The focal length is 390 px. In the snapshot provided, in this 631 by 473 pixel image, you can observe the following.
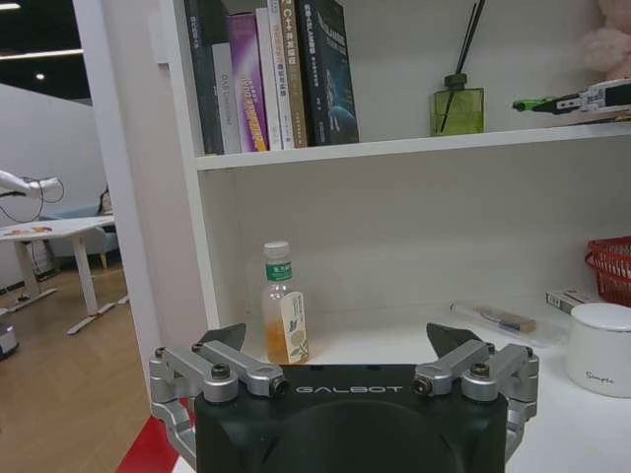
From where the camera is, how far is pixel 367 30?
2.399 feet

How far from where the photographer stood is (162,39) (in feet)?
2.245

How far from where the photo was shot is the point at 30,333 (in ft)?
9.587

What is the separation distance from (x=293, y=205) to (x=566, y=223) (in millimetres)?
573

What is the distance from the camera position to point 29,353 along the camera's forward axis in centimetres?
257.5

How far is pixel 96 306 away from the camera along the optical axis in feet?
10.312

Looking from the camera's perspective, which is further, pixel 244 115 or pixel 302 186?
pixel 302 186

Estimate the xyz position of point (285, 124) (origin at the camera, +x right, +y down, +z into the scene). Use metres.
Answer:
(-0.048, -0.178, 0.587)

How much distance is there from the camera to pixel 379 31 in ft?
2.401

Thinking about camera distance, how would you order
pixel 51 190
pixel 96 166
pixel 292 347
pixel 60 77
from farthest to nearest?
1. pixel 96 166
2. pixel 51 190
3. pixel 60 77
4. pixel 292 347

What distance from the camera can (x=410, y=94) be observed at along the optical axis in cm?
75.7

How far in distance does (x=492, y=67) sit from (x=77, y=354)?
2804 millimetres

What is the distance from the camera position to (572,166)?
2.573 feet

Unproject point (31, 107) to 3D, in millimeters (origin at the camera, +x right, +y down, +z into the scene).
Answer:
(-3274, -1540, 4415)

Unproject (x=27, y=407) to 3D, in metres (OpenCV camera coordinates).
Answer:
(-1.474, 0.841, 1.963)

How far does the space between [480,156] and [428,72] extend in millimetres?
195

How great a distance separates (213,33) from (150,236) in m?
0.431

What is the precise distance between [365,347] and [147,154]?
57.1cm

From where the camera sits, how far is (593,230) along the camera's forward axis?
812 millimetres

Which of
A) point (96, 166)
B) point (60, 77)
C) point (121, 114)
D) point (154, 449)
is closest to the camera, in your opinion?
point (154, 449)

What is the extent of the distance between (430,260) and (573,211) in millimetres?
312

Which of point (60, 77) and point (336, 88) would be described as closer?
point (336, 88)
